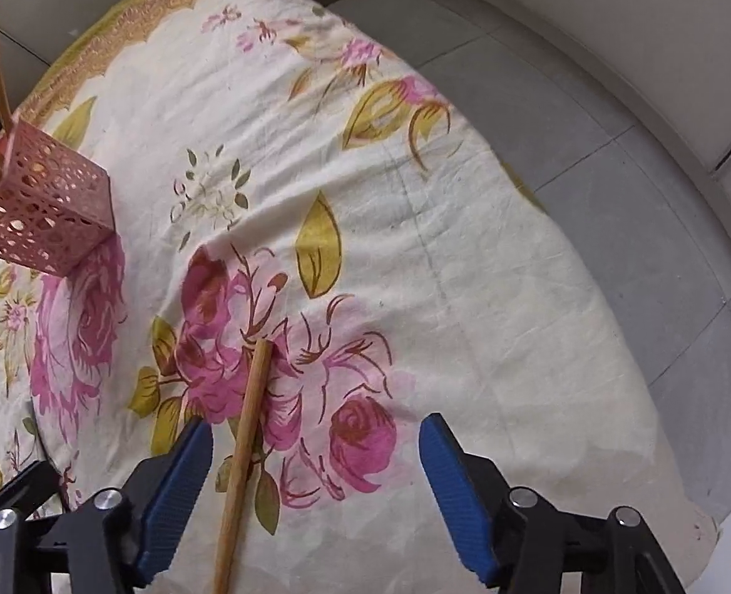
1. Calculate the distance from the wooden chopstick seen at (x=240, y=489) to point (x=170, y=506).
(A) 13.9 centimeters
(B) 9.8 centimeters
B
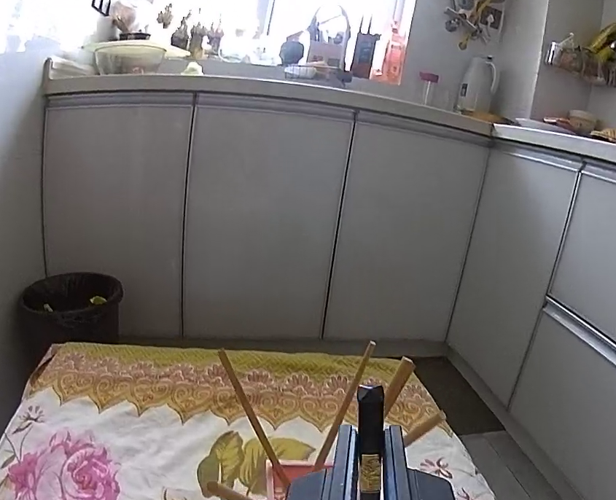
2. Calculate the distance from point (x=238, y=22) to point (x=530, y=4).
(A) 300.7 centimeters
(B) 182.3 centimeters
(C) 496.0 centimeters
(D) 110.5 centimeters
D
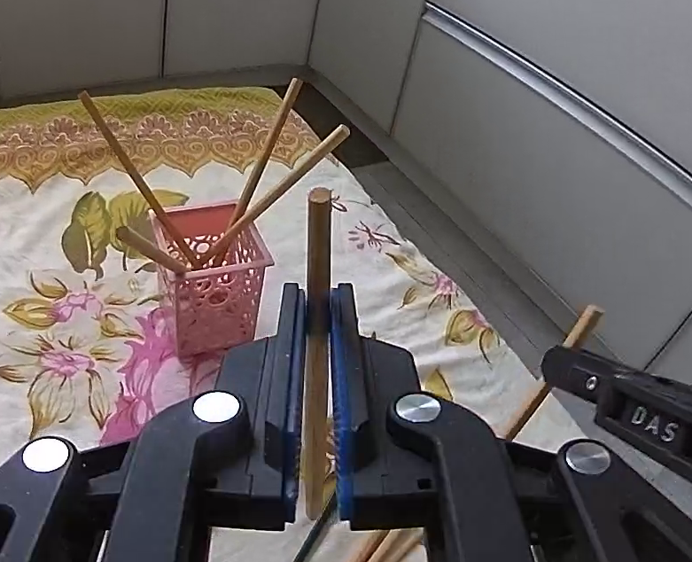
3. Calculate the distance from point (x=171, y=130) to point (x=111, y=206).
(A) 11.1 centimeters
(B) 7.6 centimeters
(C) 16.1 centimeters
C
